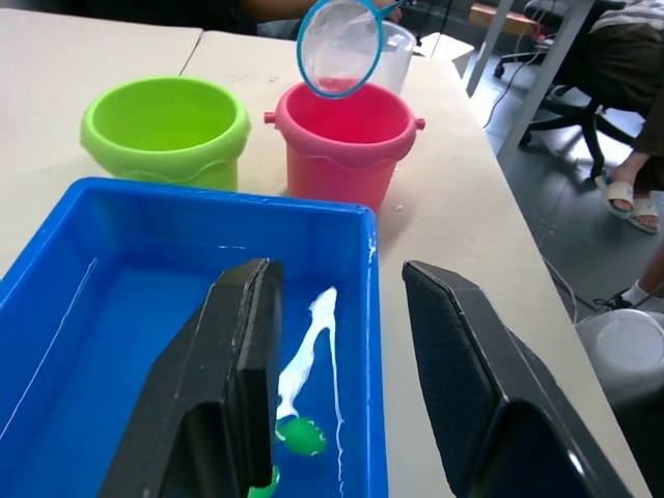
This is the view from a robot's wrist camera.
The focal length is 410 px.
distance camera to the surface at (310, 256) = 0.295 metres
the surface at (574, 338)–the surface at (310, 256) distance = 0.233 metres
the surface at (47, 247) depth estimate = 0.229 metres
camera depth of the surface at (90, 368) = 0.246 metres
extra depth of the surface at (355, 229) over the surface at (230, 328) = 0.208 metres
depth reading for the surface at (574, 338) = 0.336 metres
the surface at (368, 392) depth value = 0.190 metres
measured distance the surface at (355, 229) to the surface at (368, 392) = 0.114 metres
